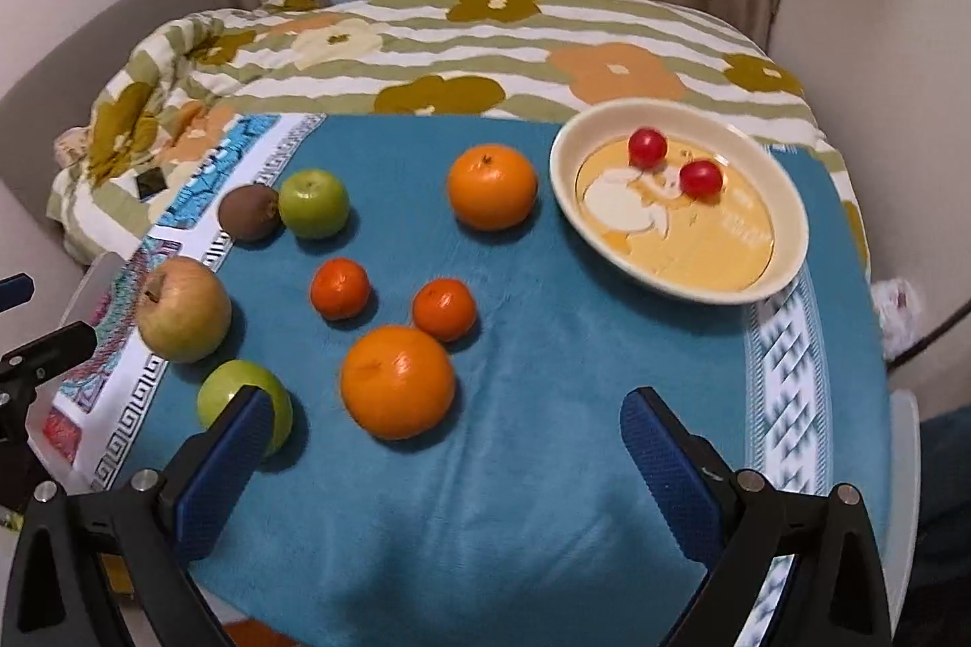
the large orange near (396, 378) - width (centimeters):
5.6
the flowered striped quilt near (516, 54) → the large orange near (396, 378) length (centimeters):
80.5
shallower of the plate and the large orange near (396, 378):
large orange
